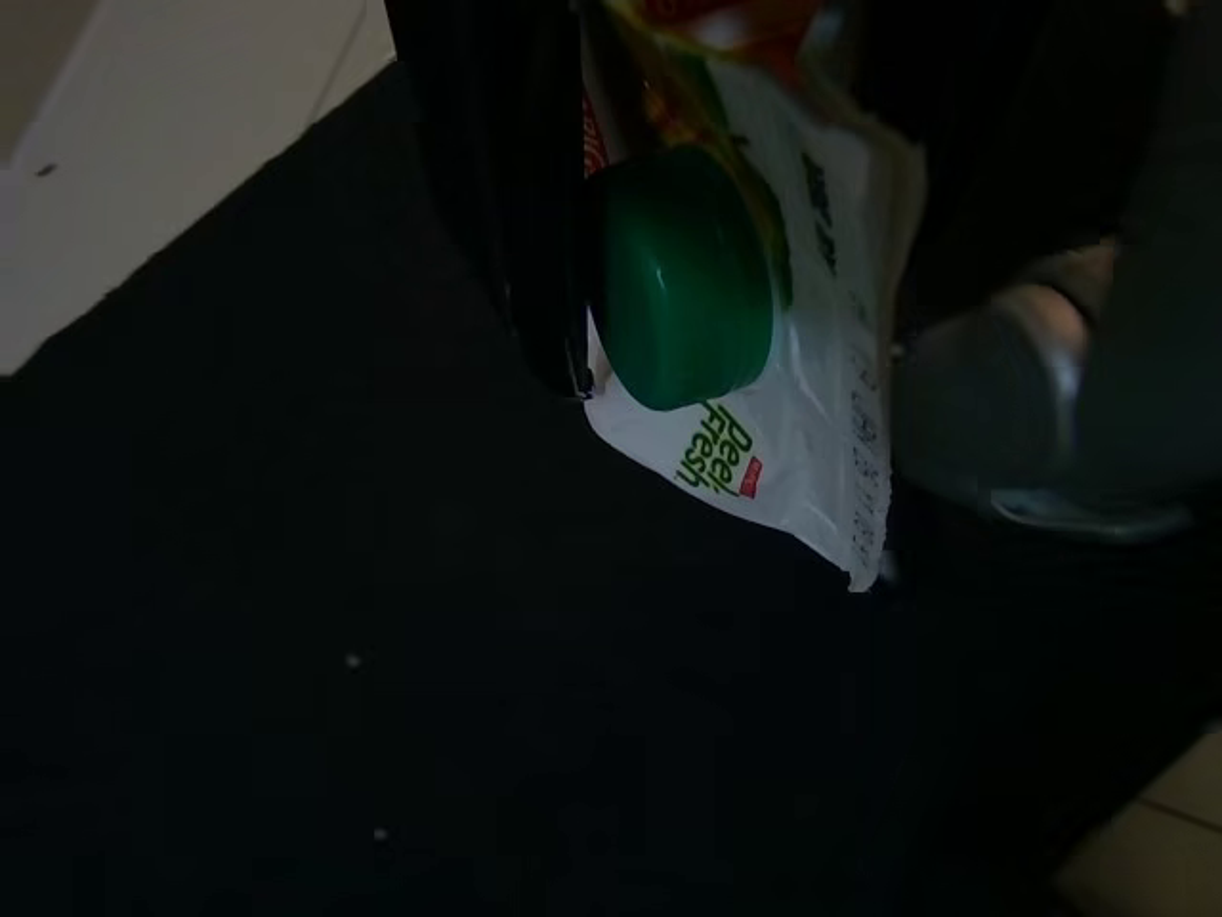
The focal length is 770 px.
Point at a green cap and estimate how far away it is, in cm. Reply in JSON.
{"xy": [684, 279], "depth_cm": 7.6}
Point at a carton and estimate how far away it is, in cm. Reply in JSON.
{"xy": [802, 325], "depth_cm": 7.8}
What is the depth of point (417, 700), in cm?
60.6
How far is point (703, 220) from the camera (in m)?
0.077
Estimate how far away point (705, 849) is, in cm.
53.6
